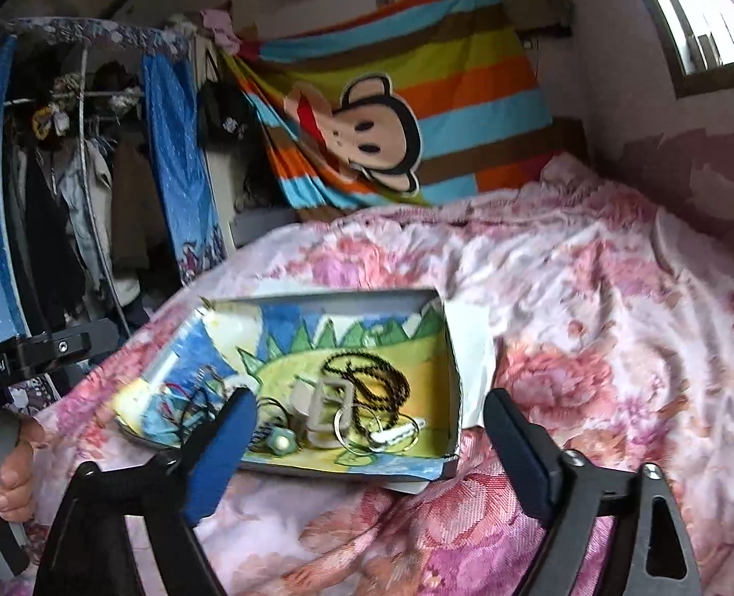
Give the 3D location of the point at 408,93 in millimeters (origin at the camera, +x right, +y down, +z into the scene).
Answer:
(208, -1028, 1339)

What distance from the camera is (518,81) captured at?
3.943ft

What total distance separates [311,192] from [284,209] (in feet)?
0.476

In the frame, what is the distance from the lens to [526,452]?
70 mm

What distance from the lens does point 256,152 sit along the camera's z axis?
4.632 ft

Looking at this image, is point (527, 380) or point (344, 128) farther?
point (344, 128)

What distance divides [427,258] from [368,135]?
3.514 ft

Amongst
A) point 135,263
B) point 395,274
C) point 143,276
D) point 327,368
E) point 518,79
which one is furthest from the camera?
point 518,79

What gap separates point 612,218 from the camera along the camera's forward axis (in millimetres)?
807

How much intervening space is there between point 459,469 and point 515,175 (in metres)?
1.554

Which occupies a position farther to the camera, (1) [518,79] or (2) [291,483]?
(1) [518,79]

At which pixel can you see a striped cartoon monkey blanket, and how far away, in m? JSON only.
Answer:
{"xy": [400, 103], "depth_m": 1.367}

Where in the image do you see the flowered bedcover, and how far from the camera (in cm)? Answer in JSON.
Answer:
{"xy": [596, 319], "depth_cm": 34.4}

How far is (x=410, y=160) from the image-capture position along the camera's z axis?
1.469 meters

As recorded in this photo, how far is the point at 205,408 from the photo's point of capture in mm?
265

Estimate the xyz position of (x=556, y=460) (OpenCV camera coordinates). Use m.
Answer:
(0.049, 0.041, 0.062)

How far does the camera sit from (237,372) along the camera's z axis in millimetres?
350

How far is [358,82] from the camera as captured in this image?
1323mm

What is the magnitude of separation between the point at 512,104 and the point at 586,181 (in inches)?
22.20
